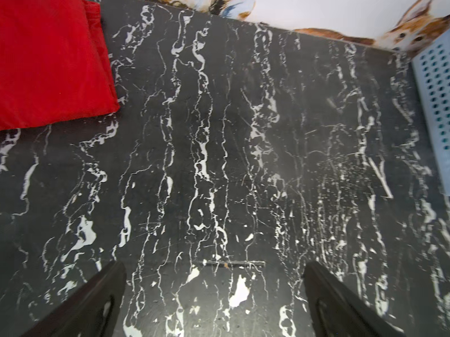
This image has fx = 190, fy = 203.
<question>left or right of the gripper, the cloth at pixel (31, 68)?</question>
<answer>Left.</answer>
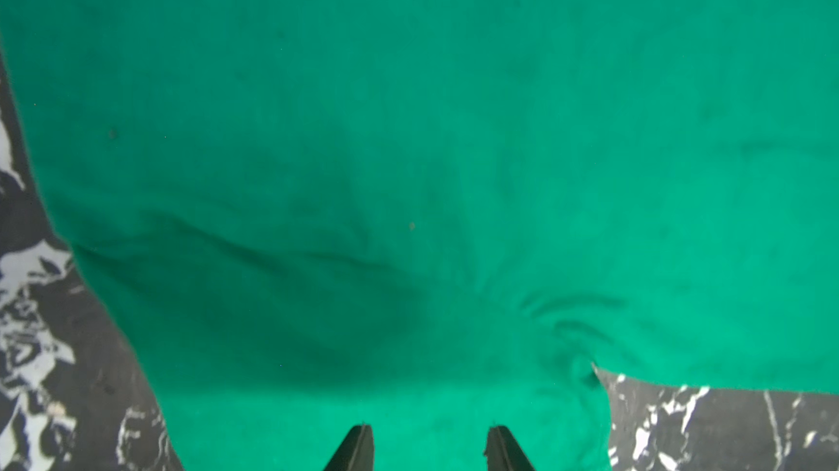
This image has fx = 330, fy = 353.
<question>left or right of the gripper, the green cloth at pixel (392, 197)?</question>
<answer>Left.</answer>
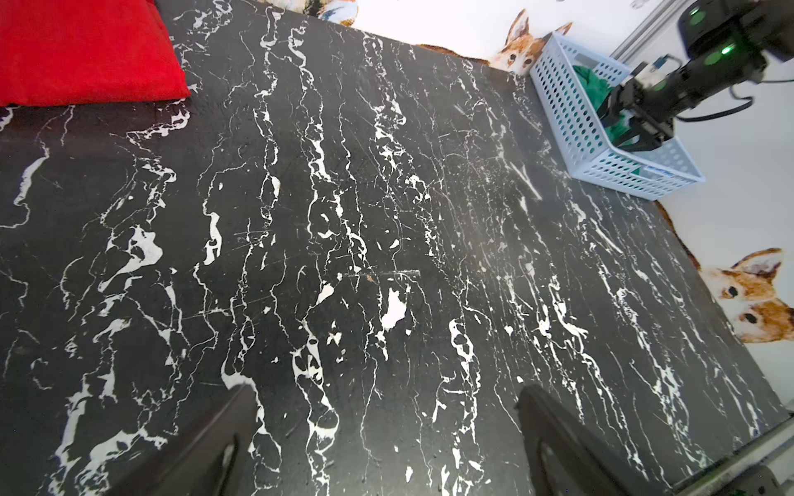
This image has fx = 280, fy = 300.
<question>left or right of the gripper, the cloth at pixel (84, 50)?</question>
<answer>Left.</answer>
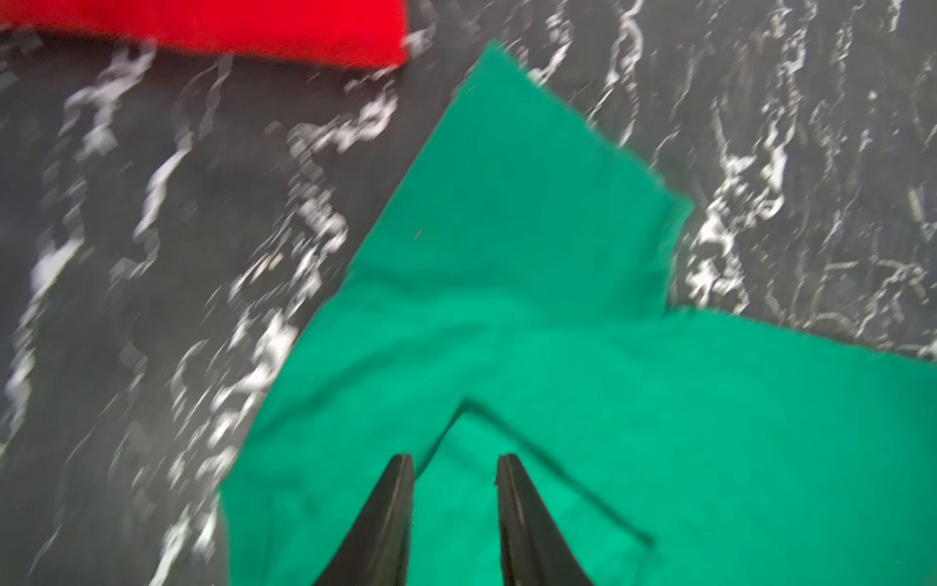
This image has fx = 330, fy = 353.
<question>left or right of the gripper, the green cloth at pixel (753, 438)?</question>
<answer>Right.</answer>
